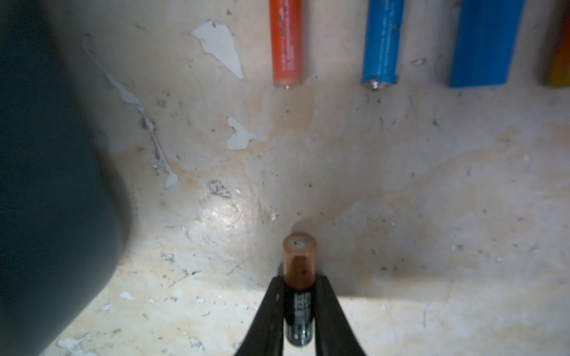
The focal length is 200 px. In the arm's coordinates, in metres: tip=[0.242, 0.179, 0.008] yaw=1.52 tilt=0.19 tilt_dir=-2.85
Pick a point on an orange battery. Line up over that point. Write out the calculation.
Orange battery: at (286, 45)
Spot straight below the gripper: (291, 288)
Offset right in the picture ≈ -0.002 m
Offset up in the picture ≈ 0.093 m
Picture right, in the arm's axes = (cos(yaw), sin(yaw)) = (cos(1.52), sin(1.52)) = (0.051, 0.999)
Picture up, in the arm's axes = (-sin(yaw), cos(yaw)) = (-0.999, 0.051)
Move = offset right · picture right + offset up · picture up = -0.002 · (0.051, 0.999) + 0.093 · (-0.999, 0.051) = (-0.093, 0.003) m
Target = tip + move = (0.242, 0.179) + (-0.093, 0.003) = (0.149, 0.182) m
Length of the move = √((-0.093)² + 0.003²) = 0.093 m
Lined up before moving (within 0.02 m)? 0.093 ≥ 0.02, so no
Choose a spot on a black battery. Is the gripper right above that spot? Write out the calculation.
Black battery: at (299, 268)
Spot straight below the gripper: (291, 288)
Offset right in the picture ≈ 0.004 m
Offset up in the picture ≈ 0.021 m
Picture right, in the arm's axes = (cos(yaw), sin(yaw)) = (cos(1.52), sin(1.52)) = (0.051, 0.999)
Picture up, in the arm's axes = (-sin(yaw), cos(yaw)) = (-0.999, 0.051)
Move = offset right · picture right + offset up · picture up = 0.004 · (0.051, 0.999) + 0.021 · (-0.999, 0.051) = (-0.021, 0.005) m
Target = tip + move = (0.242, 0.179) + (-0.021, 0.005) = (0.221, 0.184) m
Length of the move = √((-0.021)² + 0.005²) = 0.022 m
Lined up (within 0.02 m)? 0.022 ≥ 0.02, so no
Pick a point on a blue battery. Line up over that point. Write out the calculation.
Blue battery: at (381, 43)
Spot straight below the gripper: (291, 288)
Offset right in the picture ≈ 0.026 m
Offset up in the picture ≈ 0.093 m
Picture right, in the arm's axes = (cos(yaw), sin(yaw)) = (cos(1.52), sin(1.52)) = (0.051, 0.999)
Picture up, in the arm's axes = (-sin(yaw), cos(yaw)) = (-0.999, 0.051)
Move = offset right · picture right + offset up · picture up = 0.026 · (0.051, 0.999) + 0.093 · (-0.999, 0.051) = (-0.092, 0.031) m
Target = tip + move = (0.242, 0.179) + (-0.092, 0.031) = (0.150, 0.210) m
Length of the move = √((-0.092)² + 0.031²) = 0.097 m
Lined up before moving (within 0.02 m)? 0.097 ≥ 0.02, so no
